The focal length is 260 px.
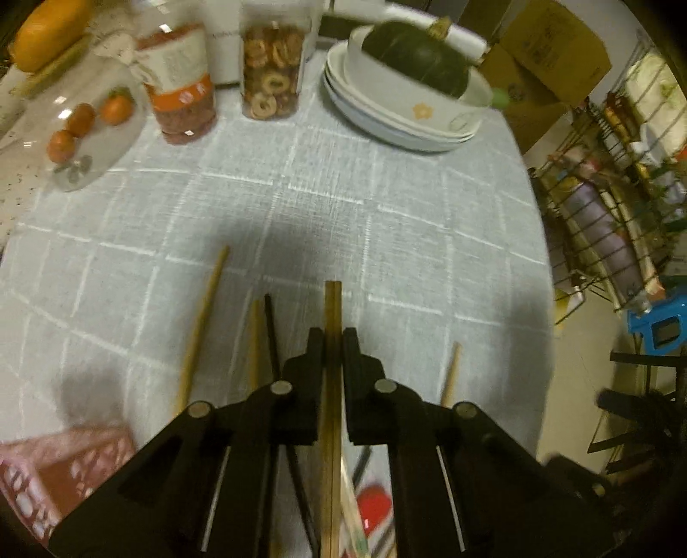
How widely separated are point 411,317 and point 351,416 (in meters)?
0.116

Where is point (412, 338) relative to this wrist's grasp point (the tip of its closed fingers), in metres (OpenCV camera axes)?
(0.054, 0.011, 0.038)

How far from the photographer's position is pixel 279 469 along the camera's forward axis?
0.411 feet

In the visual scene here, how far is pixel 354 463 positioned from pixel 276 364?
0.271 ft

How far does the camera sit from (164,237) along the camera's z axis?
0.158 meters

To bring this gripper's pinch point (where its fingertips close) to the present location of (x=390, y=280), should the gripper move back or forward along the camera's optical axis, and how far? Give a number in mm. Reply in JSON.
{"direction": "forward", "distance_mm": 48}

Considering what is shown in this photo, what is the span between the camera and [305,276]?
16.9cm

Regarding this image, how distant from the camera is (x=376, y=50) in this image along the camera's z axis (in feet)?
0.497

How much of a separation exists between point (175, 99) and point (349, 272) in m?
0.185

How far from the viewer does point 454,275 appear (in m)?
0.190

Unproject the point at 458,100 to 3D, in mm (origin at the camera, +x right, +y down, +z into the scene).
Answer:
(99, -133, 157)

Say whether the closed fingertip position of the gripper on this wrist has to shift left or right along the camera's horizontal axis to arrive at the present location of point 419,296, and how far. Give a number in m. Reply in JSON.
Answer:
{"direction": "right", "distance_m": 0.062}

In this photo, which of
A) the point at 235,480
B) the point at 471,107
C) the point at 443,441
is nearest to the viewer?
the point at 235,480

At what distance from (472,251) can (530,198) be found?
0.482ft

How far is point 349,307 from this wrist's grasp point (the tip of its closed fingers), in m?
0.040

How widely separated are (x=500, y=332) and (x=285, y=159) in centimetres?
22.5

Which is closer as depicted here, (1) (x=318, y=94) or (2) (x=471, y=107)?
(2) (x=471, y=107)

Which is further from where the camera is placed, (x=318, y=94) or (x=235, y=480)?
(x=318, y=94)

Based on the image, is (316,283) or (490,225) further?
(490,225)

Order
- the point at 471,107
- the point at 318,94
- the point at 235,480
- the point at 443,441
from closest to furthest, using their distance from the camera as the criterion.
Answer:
the point at 235,480
the point at 443,441
the point at 471,107
the point at 318,94

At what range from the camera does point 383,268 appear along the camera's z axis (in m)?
0.181

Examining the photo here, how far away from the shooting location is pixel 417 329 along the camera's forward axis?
17.2cm

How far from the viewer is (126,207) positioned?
0.518 feet

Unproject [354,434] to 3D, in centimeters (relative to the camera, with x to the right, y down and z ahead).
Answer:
(0.6, 4.7, 6.5)

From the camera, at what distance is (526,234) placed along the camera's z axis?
224 mm

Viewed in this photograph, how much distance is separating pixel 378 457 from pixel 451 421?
0.357ft

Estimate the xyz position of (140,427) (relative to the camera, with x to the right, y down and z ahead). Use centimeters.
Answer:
(-12.5, 10.2, 11.4)
